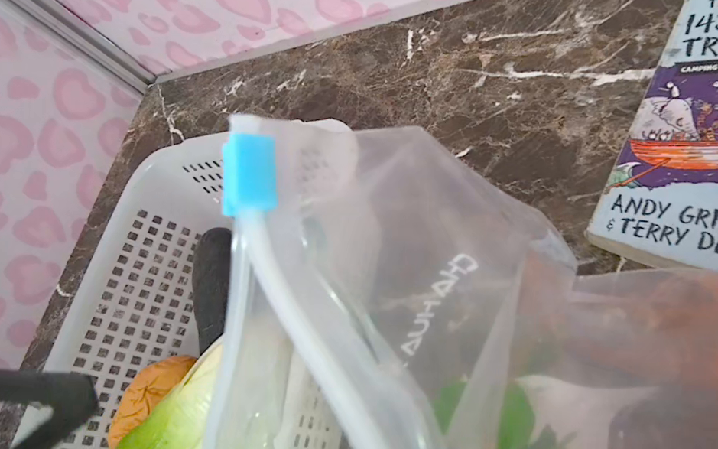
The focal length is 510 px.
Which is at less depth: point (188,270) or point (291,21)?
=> Point (188,270)
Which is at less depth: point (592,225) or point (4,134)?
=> Point (592,225)
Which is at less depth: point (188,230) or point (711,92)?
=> Point (711,92)
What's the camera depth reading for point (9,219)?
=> ~29.7 inches
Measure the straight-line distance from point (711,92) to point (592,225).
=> ~4.4 inches
